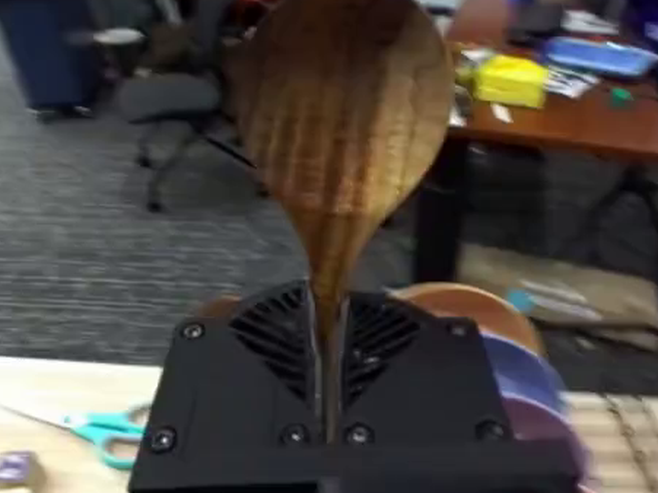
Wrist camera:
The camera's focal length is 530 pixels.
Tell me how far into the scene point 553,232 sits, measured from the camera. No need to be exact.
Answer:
About 236 cm
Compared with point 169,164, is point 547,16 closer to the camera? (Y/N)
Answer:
Y
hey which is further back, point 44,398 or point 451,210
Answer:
Point 451,210
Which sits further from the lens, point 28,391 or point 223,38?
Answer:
Point 223,38
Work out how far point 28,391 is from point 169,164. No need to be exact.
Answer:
About 225 cm
